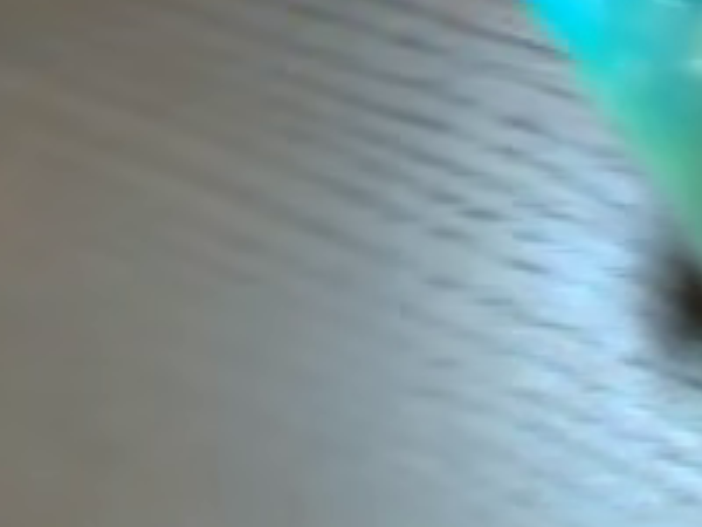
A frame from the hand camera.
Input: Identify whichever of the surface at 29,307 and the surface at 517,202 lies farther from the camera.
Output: The surface at 29,307
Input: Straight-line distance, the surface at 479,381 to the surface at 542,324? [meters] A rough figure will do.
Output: 0.01 m
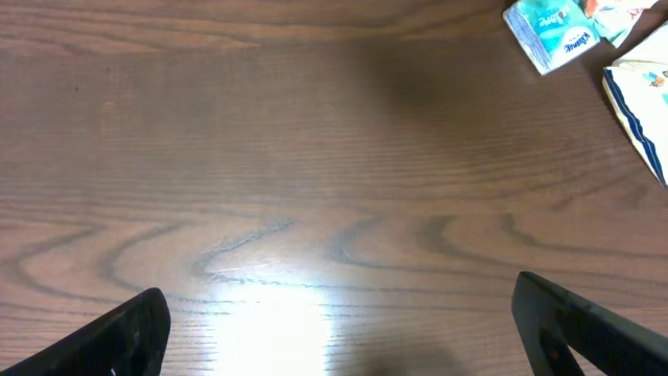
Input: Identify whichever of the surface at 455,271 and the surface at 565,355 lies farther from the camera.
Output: The surface at 455,271
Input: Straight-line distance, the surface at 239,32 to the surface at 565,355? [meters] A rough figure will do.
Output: 0.37 m
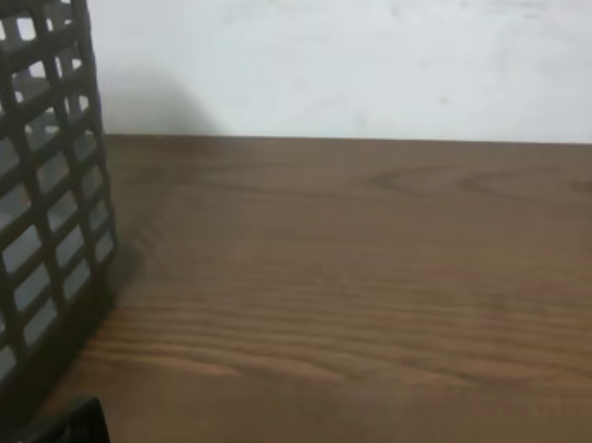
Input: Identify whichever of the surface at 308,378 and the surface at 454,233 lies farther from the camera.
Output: The surface at 454,233
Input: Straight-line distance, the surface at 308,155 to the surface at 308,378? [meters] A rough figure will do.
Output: 0.30 m
